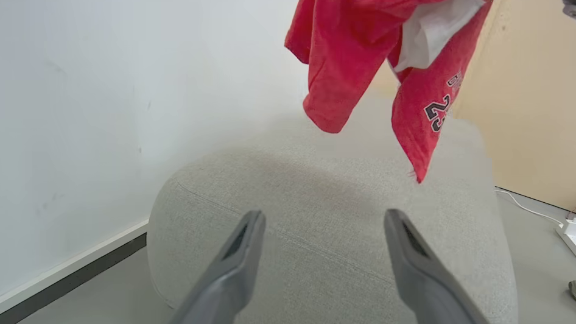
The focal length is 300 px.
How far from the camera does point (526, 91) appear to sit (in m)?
1.24

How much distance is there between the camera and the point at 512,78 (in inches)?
49.29

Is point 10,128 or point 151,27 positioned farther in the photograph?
point 151,27

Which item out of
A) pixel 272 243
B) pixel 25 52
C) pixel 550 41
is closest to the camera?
pixel 272 243

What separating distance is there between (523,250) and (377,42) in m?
1.17

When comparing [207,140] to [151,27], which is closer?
[151,27]

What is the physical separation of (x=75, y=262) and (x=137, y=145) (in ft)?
0.89

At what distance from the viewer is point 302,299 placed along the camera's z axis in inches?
14.19

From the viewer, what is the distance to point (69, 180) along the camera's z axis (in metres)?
0.57

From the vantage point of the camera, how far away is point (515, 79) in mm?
1249

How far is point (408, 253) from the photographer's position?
81 mm

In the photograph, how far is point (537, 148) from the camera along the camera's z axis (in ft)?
4.24

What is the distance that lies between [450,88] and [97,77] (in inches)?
22.60

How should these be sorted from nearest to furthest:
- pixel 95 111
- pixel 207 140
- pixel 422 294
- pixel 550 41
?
pixel 422 294, pixel 95 111, pixel 207 140, pixel 550 41

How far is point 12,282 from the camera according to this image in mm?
527

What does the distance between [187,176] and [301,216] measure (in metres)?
0.20

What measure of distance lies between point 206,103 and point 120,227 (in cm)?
36.7

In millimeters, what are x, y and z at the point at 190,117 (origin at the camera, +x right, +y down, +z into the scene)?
(-242, -109, 789)

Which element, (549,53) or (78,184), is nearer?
(78,184)

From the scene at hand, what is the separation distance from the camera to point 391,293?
1.067ft

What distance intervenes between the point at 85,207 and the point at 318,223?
49.6 cm

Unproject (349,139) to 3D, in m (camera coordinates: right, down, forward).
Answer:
(0.130, -0.047, 0.625)

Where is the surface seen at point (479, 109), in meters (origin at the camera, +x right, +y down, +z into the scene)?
(0.914, -0.256, 1.355)
